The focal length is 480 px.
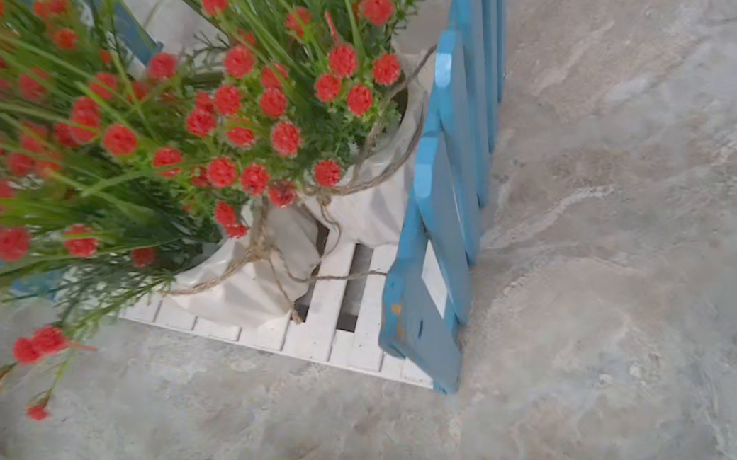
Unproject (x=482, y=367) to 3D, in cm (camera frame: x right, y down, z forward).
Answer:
(6.7, 7.5, 27.6)

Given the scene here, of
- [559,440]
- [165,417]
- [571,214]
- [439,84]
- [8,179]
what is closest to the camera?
[439,84]

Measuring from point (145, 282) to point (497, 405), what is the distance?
192 millimetres

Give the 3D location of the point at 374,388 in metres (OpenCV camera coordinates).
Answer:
(0.004, 0.089, 0.289)

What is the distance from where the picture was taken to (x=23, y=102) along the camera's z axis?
17.7 cm

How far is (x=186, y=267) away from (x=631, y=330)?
24.0cm

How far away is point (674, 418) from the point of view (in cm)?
24.2

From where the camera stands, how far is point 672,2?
324mm

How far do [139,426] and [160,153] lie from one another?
0.729 ft

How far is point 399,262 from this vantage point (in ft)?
0.447

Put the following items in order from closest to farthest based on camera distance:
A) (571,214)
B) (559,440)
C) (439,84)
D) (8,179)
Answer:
(439,84), (8,179), (559,440), (571,214)

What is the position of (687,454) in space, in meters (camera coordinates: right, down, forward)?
(0.163, 0.107, 0.236)

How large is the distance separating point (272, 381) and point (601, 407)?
0.637ft

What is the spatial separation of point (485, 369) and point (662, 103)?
20.0 centimetres

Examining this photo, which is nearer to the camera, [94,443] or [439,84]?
[439,84]

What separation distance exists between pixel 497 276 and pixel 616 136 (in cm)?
11.9

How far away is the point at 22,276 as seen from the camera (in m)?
0.170

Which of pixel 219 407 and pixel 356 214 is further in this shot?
pixel 219 407

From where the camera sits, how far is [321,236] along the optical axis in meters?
0.318

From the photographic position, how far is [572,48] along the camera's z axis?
0.333 metres

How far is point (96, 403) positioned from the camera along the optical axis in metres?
0.337

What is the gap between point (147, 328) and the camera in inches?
13.59
